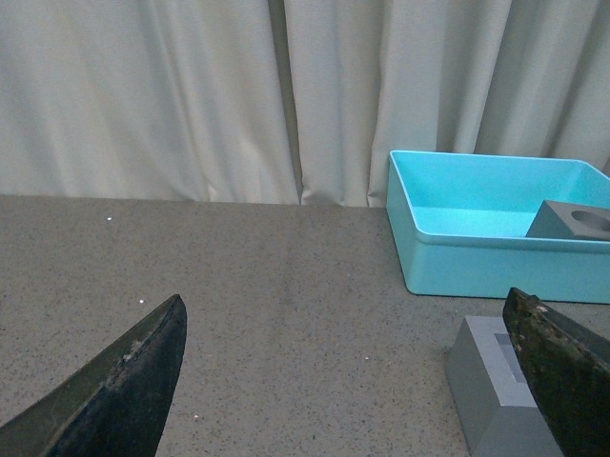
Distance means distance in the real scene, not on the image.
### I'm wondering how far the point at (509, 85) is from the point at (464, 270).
32.9 cm.

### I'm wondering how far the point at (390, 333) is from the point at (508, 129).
41.2 cm.

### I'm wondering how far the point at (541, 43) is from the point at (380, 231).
35.5 cm.

